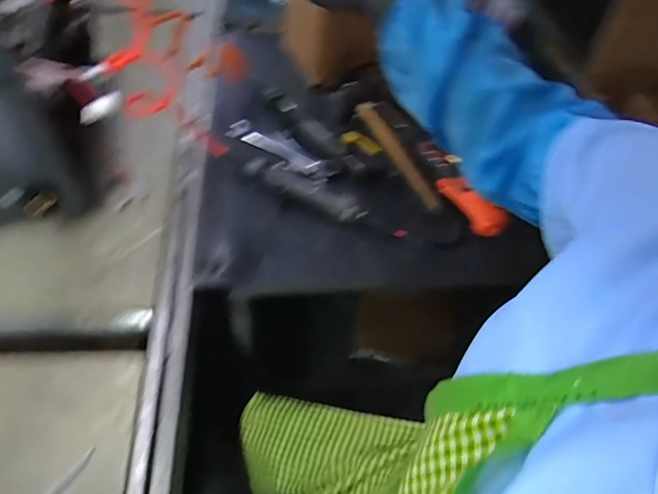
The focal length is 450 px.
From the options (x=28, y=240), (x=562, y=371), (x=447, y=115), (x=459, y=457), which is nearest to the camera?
(x=562, y=371)

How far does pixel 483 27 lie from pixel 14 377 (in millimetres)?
602

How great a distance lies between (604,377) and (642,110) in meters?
1.017

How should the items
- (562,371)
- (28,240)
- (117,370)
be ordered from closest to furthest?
(562,371)
(117,370)
(28,240)

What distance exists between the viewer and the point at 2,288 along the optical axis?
0.537m

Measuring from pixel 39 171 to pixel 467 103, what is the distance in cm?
48.3

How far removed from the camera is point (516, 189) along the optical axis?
0.418 meters

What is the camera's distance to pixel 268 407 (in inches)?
26.16

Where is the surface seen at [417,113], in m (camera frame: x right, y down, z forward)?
(0.090, -0.136, 0.455)

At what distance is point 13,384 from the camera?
483 millimetres

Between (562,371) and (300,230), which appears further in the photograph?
(300,230)

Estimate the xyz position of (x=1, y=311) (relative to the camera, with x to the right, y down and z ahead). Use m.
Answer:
(-0.391, 0.077, 0.533)

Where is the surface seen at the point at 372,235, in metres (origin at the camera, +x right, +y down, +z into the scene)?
(0.061, -0.016, 0.625)

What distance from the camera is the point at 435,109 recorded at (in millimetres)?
440

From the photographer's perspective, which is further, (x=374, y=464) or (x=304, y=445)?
(x=304, y=445)

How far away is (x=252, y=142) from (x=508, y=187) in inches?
17.15

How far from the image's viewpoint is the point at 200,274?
576 mm

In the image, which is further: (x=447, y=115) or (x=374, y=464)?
(x=374, y=464)

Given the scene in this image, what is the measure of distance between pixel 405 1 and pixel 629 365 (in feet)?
1.092

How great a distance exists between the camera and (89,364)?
1.665 ft

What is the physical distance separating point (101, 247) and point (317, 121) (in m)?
0.381

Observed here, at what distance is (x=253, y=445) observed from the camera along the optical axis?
640mm

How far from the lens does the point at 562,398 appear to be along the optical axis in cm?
23.1
